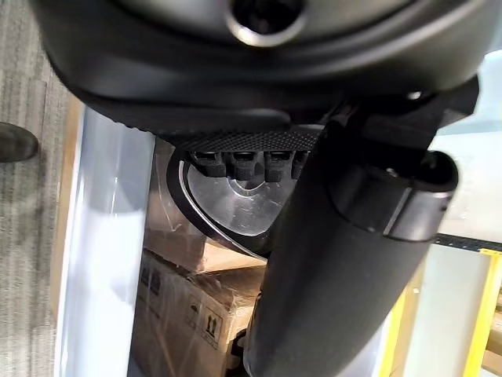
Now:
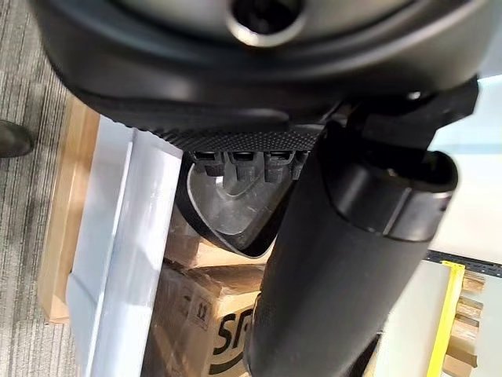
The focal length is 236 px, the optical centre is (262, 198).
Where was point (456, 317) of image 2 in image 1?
[497, 310]
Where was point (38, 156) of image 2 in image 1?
[44, 157]
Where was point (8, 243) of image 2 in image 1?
[19, 248]
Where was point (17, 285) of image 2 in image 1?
[31, 291]
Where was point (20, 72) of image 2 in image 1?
[19, 70]
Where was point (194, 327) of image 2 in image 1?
[203, 343]
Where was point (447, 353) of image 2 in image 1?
[487, 349]
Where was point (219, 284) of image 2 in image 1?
[231, 293]
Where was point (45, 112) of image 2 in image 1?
[47, 110]
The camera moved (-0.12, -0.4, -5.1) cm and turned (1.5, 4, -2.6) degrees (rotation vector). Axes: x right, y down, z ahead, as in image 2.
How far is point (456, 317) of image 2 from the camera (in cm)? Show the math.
Match in image 1: (497, 310)
Lens distortion: small
Corrected for the turn = (497, 310) rotated by (-1.5, -4, 2.6) degrees = (464, 320)
Shift in x = 464 - 456 = 8 px, too small to triangulate
Estimated depth ≈ 81.6 cm
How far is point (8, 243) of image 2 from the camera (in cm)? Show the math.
Match in image 1: (19, 248)
Lens distortion: too large to triangulate
Estimated depth ≈ 51.1 cm
